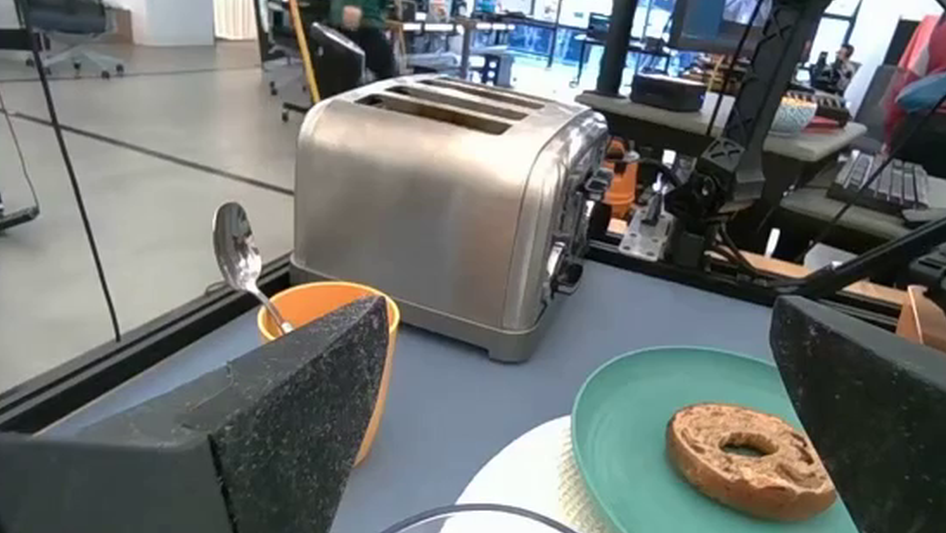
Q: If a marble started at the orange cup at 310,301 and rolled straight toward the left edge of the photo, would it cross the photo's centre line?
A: no
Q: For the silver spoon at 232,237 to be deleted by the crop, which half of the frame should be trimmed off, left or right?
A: left
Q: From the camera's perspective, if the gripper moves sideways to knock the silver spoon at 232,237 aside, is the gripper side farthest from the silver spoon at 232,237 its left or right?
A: right
